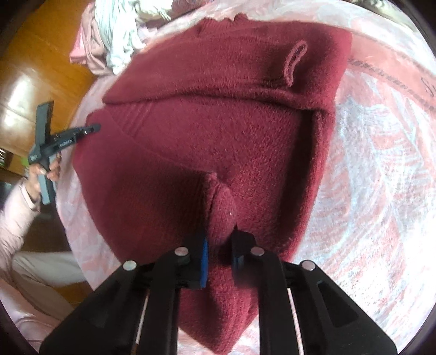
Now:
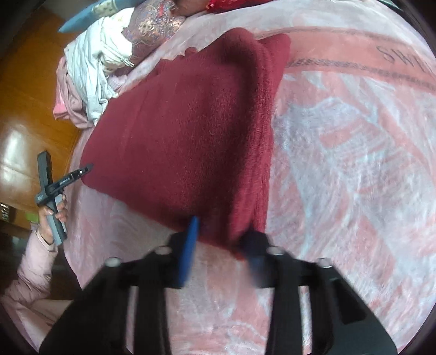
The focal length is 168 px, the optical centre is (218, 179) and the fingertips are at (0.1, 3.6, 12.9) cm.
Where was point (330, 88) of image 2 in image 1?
[383, 97]
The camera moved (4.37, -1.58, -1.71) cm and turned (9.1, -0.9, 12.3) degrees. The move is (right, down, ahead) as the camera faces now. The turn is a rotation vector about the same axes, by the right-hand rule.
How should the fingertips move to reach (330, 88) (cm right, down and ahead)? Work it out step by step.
In image 1: (383, 97)
Lens distortion: too large to triangulate
Depth by eye ~ 12.6 cm
Right of the camera ~ 11.6 cm
Down from the camera ~ -9.4 cm
Offset = (right, down, depth) - fingertips = (11.6, -9.4, 12.6) - (0.1, 3.6, 12.9) = (11.5, -13.0, -0.3) cm
Between the fingers? no
